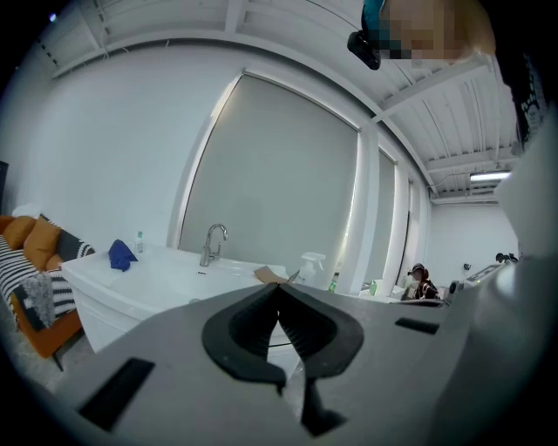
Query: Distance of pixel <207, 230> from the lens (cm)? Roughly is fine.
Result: 89 cm
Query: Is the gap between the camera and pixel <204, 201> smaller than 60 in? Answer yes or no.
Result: Yes
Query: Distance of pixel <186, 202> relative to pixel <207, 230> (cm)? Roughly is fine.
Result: 26 cm
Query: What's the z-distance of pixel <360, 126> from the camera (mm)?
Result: 1362 mm
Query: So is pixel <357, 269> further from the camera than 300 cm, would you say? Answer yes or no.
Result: No
